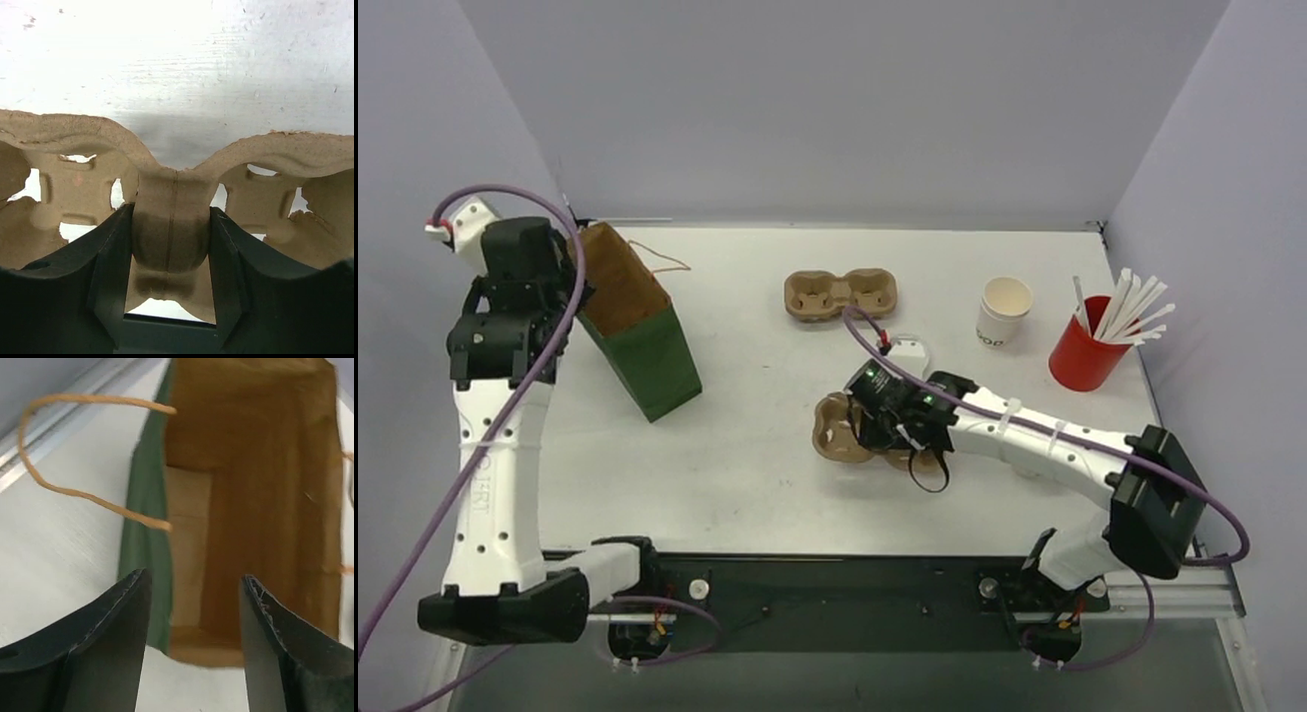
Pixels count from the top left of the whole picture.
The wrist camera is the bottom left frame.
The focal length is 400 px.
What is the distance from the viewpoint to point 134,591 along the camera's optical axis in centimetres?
12.1

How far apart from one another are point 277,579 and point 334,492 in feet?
0.31

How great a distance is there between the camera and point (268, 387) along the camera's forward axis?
0.31 metres

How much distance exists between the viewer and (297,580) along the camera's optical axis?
0.956 feet

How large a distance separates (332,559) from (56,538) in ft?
1.06

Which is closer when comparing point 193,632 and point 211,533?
point 193,632

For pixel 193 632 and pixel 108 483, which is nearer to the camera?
pixel 193 632

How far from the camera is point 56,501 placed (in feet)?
1.57

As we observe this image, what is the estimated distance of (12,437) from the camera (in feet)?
1.61

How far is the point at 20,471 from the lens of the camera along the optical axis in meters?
0.48

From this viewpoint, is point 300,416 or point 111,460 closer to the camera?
point 300,416

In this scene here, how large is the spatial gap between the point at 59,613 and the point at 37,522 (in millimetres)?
106

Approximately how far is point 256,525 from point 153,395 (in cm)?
25.6

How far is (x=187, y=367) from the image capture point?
290mm

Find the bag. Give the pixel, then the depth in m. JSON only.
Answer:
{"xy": [258, 460], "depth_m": 0.384}

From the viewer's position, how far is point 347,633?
54.5cm

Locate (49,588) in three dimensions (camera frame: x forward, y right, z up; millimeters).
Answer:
(461, -143, -61)

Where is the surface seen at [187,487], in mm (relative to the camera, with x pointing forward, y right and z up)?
(507, 14, 60)
